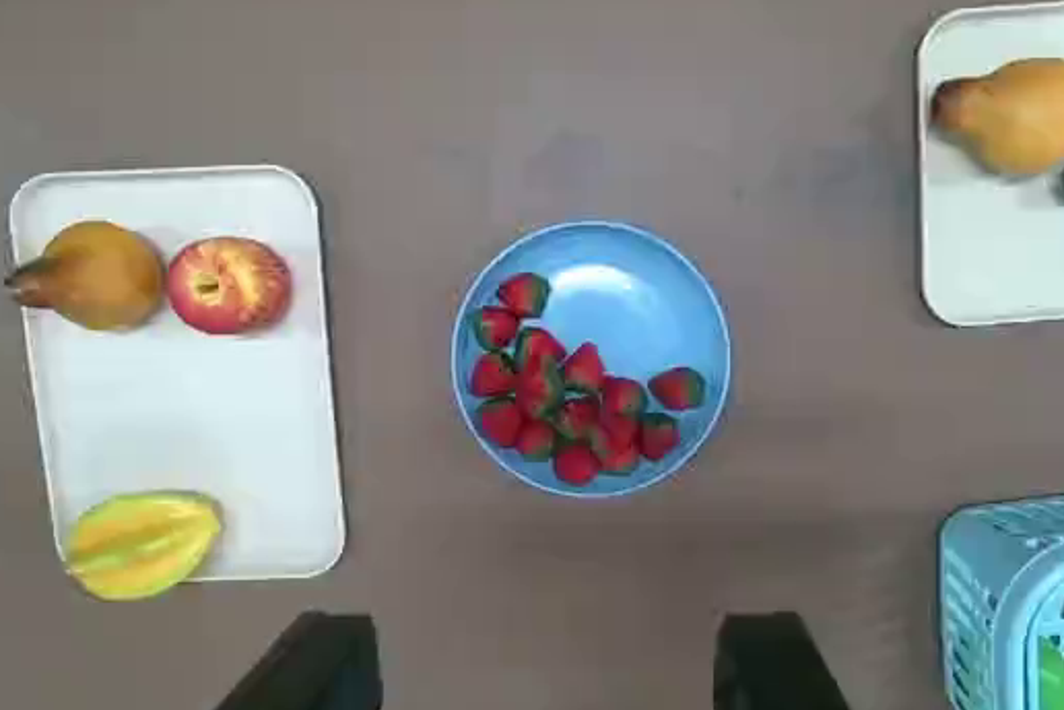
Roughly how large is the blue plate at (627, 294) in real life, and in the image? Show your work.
True size ≈ 19.6 cm
Edges: (452, 359), (728, 359)
Apparent size = 728 − 452 = 276 px
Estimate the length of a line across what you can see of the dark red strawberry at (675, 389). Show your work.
True size ≈ 3.7 cm
Edges: (654, 395), (704, 383)
Apparent size = √((704 − 654)² + (395 − 383)²) = 51 px
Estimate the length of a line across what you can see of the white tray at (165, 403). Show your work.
True size ≈ 22.2 cm
Edges: (34, 387), (328, 362)
Apparent size = √((328 − 34)² + (387 − 362)²) = 295 px
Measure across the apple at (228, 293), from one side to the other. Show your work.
True size ≈ 6.4 cm
Edges: (228, 238), (228, 333)
Apparent size = 333 − 238 = 95 px
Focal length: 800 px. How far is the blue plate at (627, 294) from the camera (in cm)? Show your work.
Distance = focal length × true size / apparent size = 800 × 19.6 / 276 = 56.8 cm
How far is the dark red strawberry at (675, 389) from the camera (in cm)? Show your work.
Distance = focal length × true size / apparent size = 800 × 3.7 / 51 = 58.0 cm
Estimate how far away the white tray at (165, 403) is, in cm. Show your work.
Distance = focal length × true size / apparent size = 800 × 22.2 / 295 = 60.2 cm
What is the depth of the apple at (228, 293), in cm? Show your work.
Distance = focal length × true size / apparent size = 800 × 6.4 / 95 = 53.9 cm
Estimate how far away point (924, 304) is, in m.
0.58
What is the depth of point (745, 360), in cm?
59.0
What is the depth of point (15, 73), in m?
0.56
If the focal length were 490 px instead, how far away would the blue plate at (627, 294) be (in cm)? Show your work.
Distance = focal length × true size / apparent size = 490 × 19.6 / 276 = 34.8 cm
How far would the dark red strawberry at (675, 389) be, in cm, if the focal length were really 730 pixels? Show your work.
Distance = focal length × true size / apparent size = 730 × 3.7 / 51 = 53.0 cm
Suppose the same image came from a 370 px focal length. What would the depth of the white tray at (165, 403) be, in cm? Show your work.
Distance = focal length × true size / apparent size = 370 × 22.2 / 295 = 27.8 cm
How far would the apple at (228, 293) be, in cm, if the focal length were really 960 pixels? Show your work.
Distance = focal length × true size / apparent size = 960 × 6.4 / 95 = 64.7 cm
